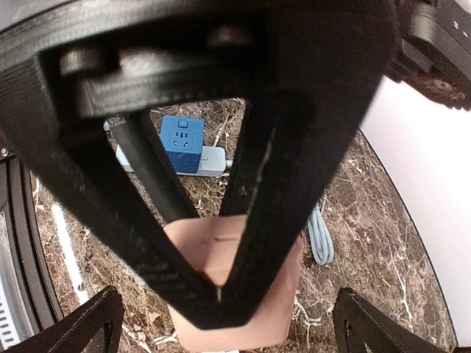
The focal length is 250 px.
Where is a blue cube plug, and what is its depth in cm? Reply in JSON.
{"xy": [182, 134], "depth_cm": 33.4}
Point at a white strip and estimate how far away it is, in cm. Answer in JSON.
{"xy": [64, 238], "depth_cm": 31.0}
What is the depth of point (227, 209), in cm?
9.3
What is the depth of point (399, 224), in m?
0.480
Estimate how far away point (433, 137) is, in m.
0.426
